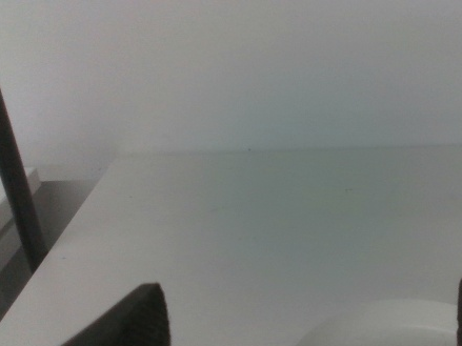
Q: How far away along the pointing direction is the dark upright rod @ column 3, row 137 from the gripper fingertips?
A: 30.6 centimetres in the pointing direction.
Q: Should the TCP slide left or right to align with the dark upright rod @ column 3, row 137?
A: The answer is left.
